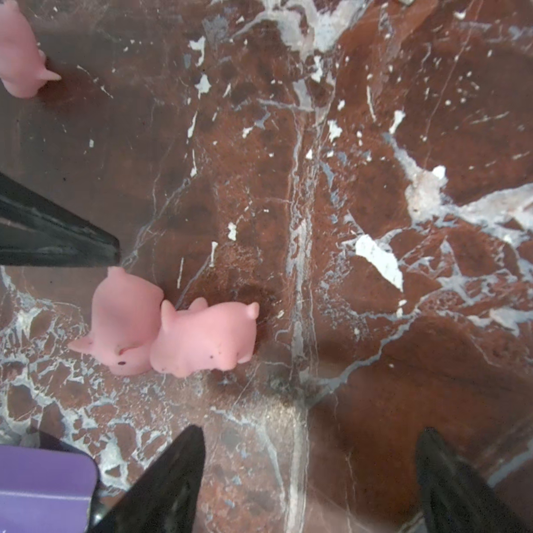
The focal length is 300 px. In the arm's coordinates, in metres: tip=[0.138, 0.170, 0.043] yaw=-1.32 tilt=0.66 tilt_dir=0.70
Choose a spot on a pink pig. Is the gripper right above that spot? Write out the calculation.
Pink pig: at (4, 28)
Going straight down, the gripper lands at: (330, 403)
Error right in the picture ≈ -0.182 m
Error up in the picture ≈ 0.190 m
Picture right, in the arm's axes = (cos(yaw), sin(yaw)) = (cos(-1.32), sin(-1.32)) = (0.248, -0.969)
Picture up, in the arm's axes = (-sin(yaw), cos(yaw)) = (0.969, 0.248)
Move = error right × picture right + error up × picture up = -0.182 × (0.248, -0.969) + 0.190 × (0.969, 0.248) = (0.139, 0.223) m
Target = tip + move = (0.138, 0.170) + (0.139, 0.223) = (0.277, 0.393) m
Length of the move = √(0.139² + 0.223²) = 0.263 m
Lined up (within 0.02 m)? 0.263 ≥ 0.02, so no
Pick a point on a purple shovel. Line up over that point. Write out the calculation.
Purple shovel: at (10, 489)
Going straight down, the gripper lands at: (330, 403)
Error right in the picture ≈ -0.165 m
Error up in the picture ≈ -0.049 m
Picture right, in the arm's axes = (cos(yaw), sin(yaw)) = (cos(-1.32), sin(-1.32)) = (0.248, -0.969)
Picture up, in the arm's axes = (-sin(yaw), cos(yaw)) = (0.969, 0.248)
Move = error right × picture right + error up × picture up = -0.165 × (0.248, -0.969) + (-0.049) × (0.969, 0.248) = (-0.088, 0.148) m
Target = tip + move = (0.138, 0.170) + (-0.088, 0.148) = (0.050, 0.318) m
Length of the move = √((-0.088)² + 0.148²) = 0.172 m
Lined up to begin with (within 0.02 m)? 0.172 ≥ 0.02, so no
